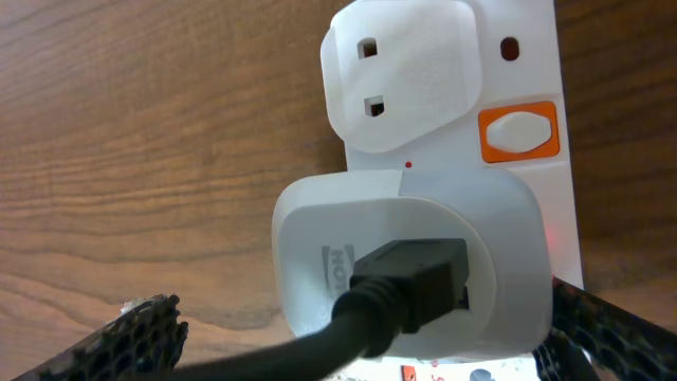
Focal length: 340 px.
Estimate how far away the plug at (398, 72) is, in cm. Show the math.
Actual size ~ 4.6 cm
Opposite edges: (323, 82), (480, 63)
Apparent size = sqrt((480 - 323)**2 + (82 - 63)**2) = 158 px
Distance = focal length * actual size / apparent size = 340 * 4.6 / 158 = 9.9 cm
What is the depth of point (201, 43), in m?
0.169
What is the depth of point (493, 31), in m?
0.094
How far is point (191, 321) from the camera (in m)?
0.186
